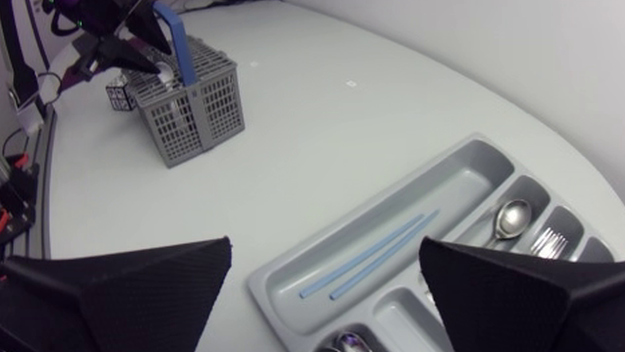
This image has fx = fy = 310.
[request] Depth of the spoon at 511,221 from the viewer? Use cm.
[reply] Its depth is about 32.5cm.
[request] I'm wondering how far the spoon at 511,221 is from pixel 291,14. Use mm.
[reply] About 940mm, straight-line.
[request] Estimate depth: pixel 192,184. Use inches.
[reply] Looks like 16.0in.
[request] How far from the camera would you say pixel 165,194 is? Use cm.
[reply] It's about 39.3cm away.
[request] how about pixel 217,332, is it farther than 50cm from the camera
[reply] no
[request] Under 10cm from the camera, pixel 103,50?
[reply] no
